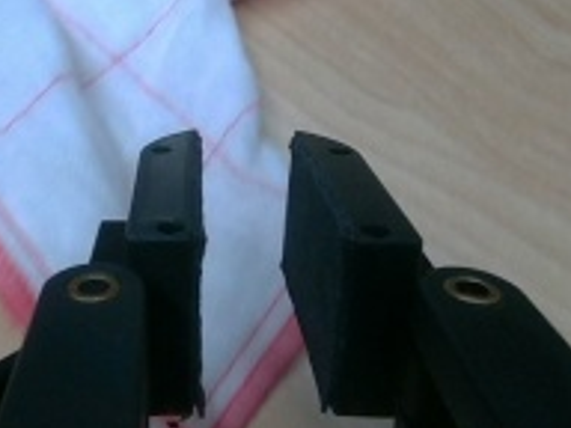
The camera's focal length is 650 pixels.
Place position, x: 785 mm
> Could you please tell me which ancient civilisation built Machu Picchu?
Machu Picchu was built by the Inca civilisation.
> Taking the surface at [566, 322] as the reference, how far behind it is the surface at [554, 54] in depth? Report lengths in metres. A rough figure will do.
0.05 m
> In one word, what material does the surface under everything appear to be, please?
Wood
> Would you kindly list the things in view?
Striped cloth, black gripper fingers, tabletop
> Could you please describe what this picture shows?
A black two-fingered gripper is held open above a pale cloth with red stripes, which lies on a light wood-look surface.
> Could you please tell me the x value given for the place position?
785 mm
